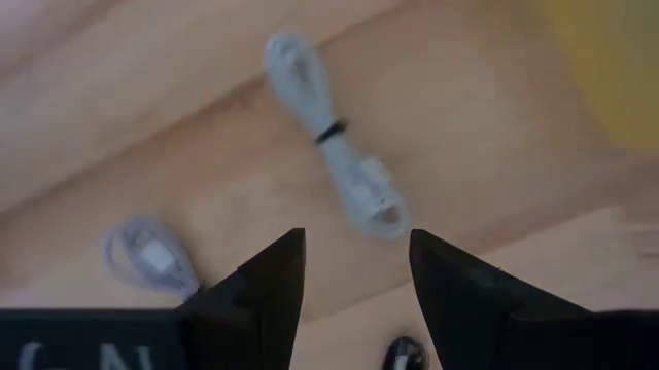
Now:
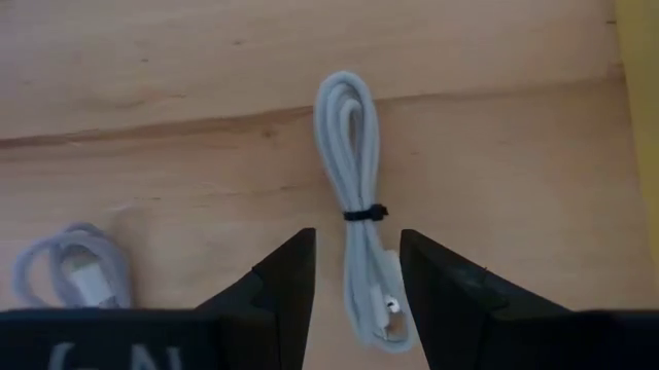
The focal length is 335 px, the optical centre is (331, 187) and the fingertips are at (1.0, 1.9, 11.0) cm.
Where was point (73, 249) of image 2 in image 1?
[139, 230]
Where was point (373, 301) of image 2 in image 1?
[360, 199]
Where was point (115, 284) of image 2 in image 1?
[175, 251]
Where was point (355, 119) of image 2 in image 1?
[301, 66]
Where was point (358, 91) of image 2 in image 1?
[294, 42]
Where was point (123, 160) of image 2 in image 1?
[149, 162]
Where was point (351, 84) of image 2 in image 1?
[285, 41]
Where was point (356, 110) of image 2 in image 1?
[298, 59]
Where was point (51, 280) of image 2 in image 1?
[128, 256]
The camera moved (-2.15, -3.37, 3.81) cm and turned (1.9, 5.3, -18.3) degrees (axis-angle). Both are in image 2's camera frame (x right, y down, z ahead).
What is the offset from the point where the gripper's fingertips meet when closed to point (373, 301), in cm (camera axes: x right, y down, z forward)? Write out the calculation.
In image 1: (360, 199)
Lens distortion: small
With the camera's turn undone = (360, 199) rotated by (-1.9, -5.3, 18.3) degrees = (323, 213)
Parallax in y = 213 − 301 = -88 px
Pixels from centre = 213 − 187 = 26 px
Depth = (focal length × move down − pixels from centre × move ahead) / parallax = (335 × (-3.37) − 26 × 3.81) / (-88) = (-1128.95 − 99.06) / (-88) = -1228.01 / (-88) = 14.0 cm
Right of the camera = (x − centre x) × depth / focal length = (373 − 331) × 14.0 / 335 = 1.8 cm
Down from the camera = (y − centre y) × depth / focal length = (301 − 187) × 14.0 / 335 = 4.8 cm
Offset = (right, down, depth) − fingertips = (1.8, 4.8, 14.0) − (1.0, 1.9, 11.0) = (0.8, 2.9, 3.0) cm
Is that point where the fingertips would close? no
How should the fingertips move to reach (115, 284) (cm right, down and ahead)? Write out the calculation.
In image 1: (175, 251)
Lens distortion: small
With the camera's turn undone = (175, 251) rotated by (-1.9, -5.3, 18.3) degrees = (120, 206)
Parallax in y = 206 − 284 = -78 px
Pixels from centre = 206 − 187 = 19 px
Depth = (focal length × move down − pixels from centre × move ahead) / parallax = (335 × (-3.37) − 19 × 3.81) / (-78) = (-1128.95 − 72.39) / (-78) = -1201.34 / (-78) = 15.4 cm
Right of the camera ≈ -10.1 cm
Down from the camera ≈ 4.5 cm
Offset = (right, down, depth) − fingertips = (-10.1, 4.5, 15.4) − (1.0, 1.9, 11.0) = (-11.1, 2.6, 4.4) cm
Is that point where the fingertips would close? no
